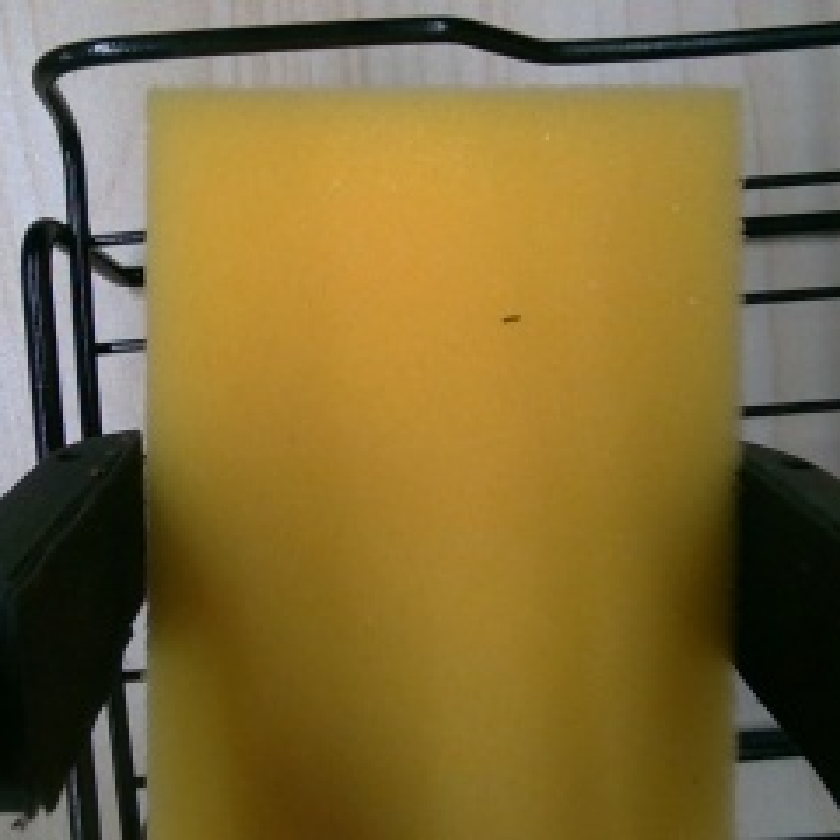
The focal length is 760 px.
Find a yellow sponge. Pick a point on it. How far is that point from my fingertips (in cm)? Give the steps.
Where the fingertips would meet: pixel (401, 463), depth ≈ 11.2 cm
Yellow sponge: pixel (439, 474), depth ≈ 7.2 cm
Forward = object depth - fingertip depth = 7.2 - 11.2 = -4.0 cm
Right of the fingertips ≈ 0.0 cm
Down from the fingertips ≈ -0.1 cm
Distance = sqrt(forward^2 + right^2 + down^2) = sqrt((-4.0)^2 + 0.0^2 + (-0.1)^2) = 4.0 cm
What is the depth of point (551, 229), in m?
0.080
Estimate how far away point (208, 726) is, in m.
0.076
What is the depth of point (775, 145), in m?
0.154
